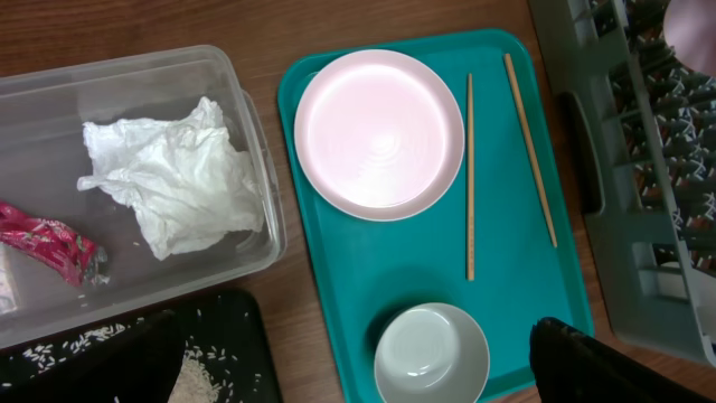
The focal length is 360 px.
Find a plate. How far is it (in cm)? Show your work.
Position in the image: (378, 132)
Edges: (379, 49), (379, 221)
Apparent span = 221 - 49 = 172 px
Actual span ≈ 18.7 cm
Depth = focal length × actual span / apparent span = 360 × 18.7 / 172 = 39.1 cm
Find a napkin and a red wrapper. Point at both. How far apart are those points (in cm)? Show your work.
Napkin: pixel (173, 178), depth ≈ 34.0 cm
Red wrapper: pixel (46, 242), depth ≈ 32.2 cm
Offset in the image plane ≈ 12.1 cm
Depth offset = 34.0 - 32.2 = 1.8 cm
Distance = √(offset in the image plane² + depth offset²) = √(12.1² + 1.8²) = 12.2 cm
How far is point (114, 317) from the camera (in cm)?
35.4
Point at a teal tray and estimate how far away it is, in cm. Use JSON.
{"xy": [526, 279], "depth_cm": 43.1}
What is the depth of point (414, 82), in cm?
41.1
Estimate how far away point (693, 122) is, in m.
0.472
